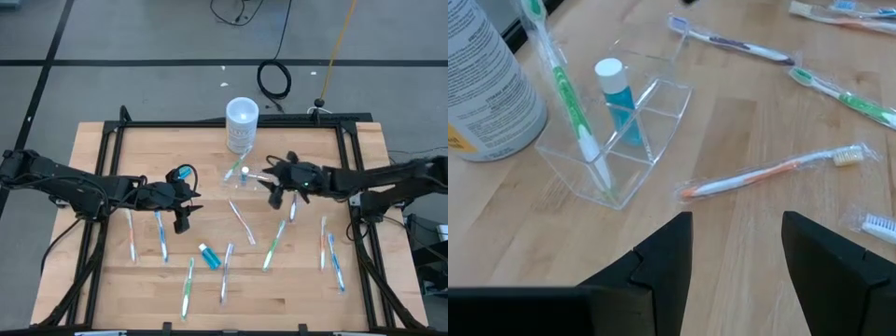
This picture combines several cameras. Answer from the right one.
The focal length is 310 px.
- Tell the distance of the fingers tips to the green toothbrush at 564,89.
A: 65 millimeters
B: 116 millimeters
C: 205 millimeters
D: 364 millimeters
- C
